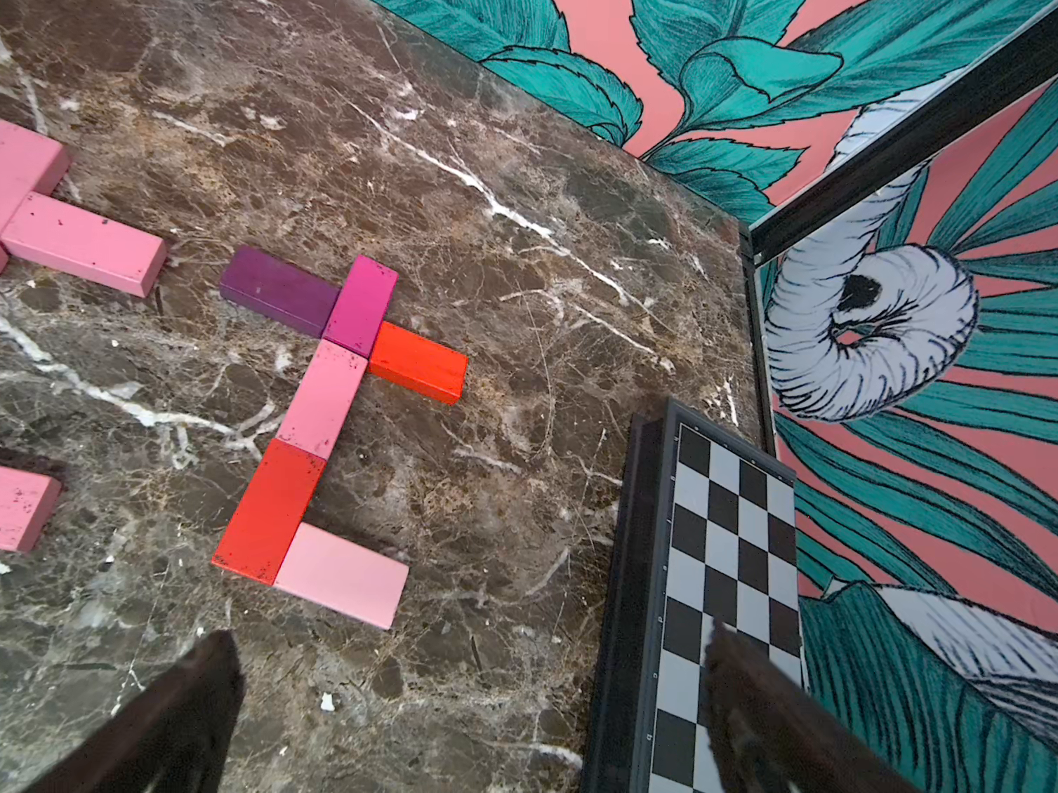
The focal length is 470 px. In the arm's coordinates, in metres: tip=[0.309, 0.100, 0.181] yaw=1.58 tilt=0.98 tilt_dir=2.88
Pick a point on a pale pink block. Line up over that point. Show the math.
Pale pink block: pixel (331, 572)
Where the gripper would land: (341, 641)
Error right in the image ≈ -0.011 m
Error up in the image ≈ 0.028 m
Image right, in the arm's axes = (cos(yaw), sin(yaw)) = (cos(1.58), sin(1.58)) = (-0.009, 1.000)
Image up, in the arm's axes = (-sin(yaw), cos(yaw)) = (-1.000, -0.009)
Move = error right × image right + error up × image up = -0.011 × (-0.009, 1.000) + 0.028 × (-1.000, -0.009) = (-0.028, -0.011) m
Goal = tip + move = (0.309, 0.100) + (-0.028, -0.011) = (0.281, 0.089) m
Distance to move = √((-0.028)² + (-0.011)²) = 0.030 m
Lined up already (within 0.02 m)? 0.030 ≥ 0.02, so no
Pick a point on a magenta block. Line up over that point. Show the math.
Magenta block: pixel (364, 297)
Where the gripper would land: (341, 641)
Error right in the image ≈ -0.012 m, after correcting for the viewing angle (in raw pixels, the point is right of the landing spot)
Error up in the image ≈ 0.177 m
Image right, in the arm's axes = (cos(yaw), sin(yaw)) = (cos(1.58), sin(1.58)) = (-0.009, 1.000)
Image up, in the arm's axes = (-sin(yaw), cos(yaw)) = (-1.000, -0.009)
Move = error right × image right + error up × image up = -0.012 × (-0.009, 1.000) + 0.177 × (-1.000, -0.009) = (-0.177, -0.014) m
Goal = tip + move = (0.309, 0.100) + (-0.177, -0.014) = (0.132, 0.086) m
Distance to move = √((-0.177)² + (-0.014)²) = 0.178 m
Lined up already (within 0.02 m)? 0.178 ≥ 0.02, so no
